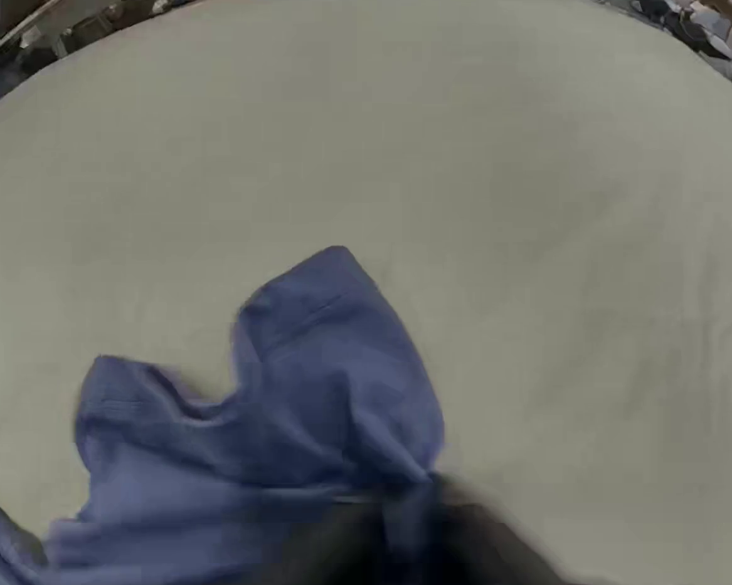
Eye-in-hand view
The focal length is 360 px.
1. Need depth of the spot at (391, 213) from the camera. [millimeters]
157
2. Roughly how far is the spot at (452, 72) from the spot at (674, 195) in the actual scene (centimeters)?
17.8
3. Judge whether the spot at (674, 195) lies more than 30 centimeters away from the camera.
No.
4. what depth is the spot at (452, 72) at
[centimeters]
23.0
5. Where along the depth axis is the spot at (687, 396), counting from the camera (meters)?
0.104
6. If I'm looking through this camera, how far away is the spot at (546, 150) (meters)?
0.179
